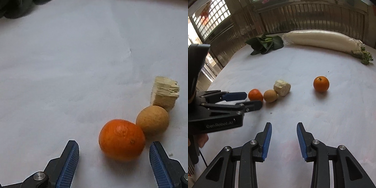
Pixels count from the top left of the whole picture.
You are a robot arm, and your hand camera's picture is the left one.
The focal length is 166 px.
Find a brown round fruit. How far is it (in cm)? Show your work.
Pixel: (152, 121)
Edges: (144, 108), (162, 132)
Span in the image = sqrt((162 - 144)^2 + (132 - 108)^2) = 30 px
True span ≈ 2.4 cm
Distance = focal length * true span / span in the image = 166 * 2.4 / 30 = 13.3 cm
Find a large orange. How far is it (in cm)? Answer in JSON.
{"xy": [122, 140], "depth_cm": 10.8}
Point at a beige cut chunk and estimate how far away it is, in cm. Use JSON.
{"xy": [165, 93], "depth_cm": 13.0}
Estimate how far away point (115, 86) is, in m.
0.16
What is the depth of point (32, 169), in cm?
11.7
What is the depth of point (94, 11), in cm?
20.8
